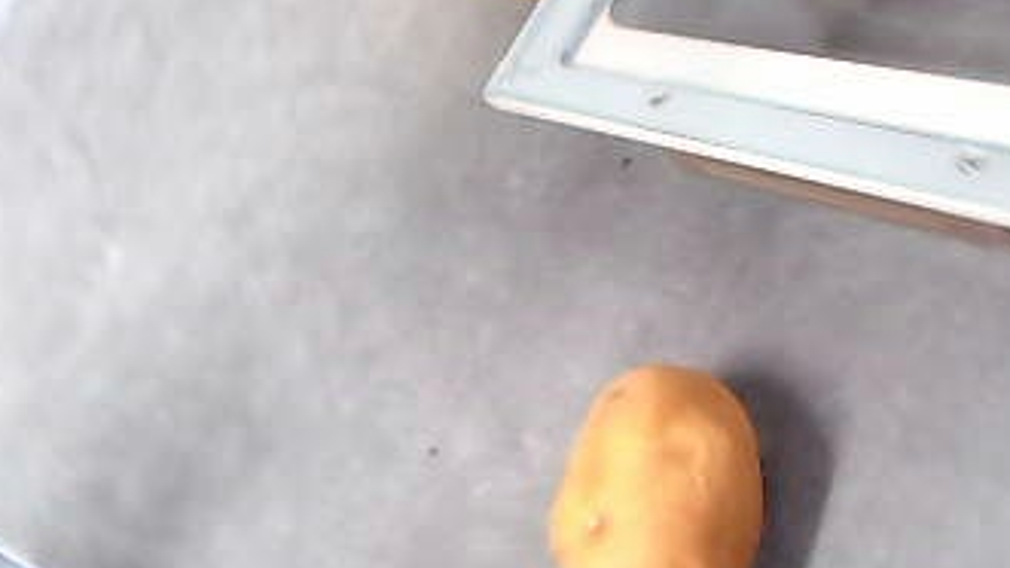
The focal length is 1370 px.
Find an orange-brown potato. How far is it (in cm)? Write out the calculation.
Pixel: (654, 517)
Edges: (553, 506), (761, 506)
Size in pixels = 761 - 553 = 208 px
Real size ~ 6.3 cm
Depth = focal length * real size / size in pixels = 1370 * 6.3 / 208 = 41.5 cm
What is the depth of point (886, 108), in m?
0.420
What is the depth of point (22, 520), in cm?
67.4
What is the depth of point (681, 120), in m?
0.462
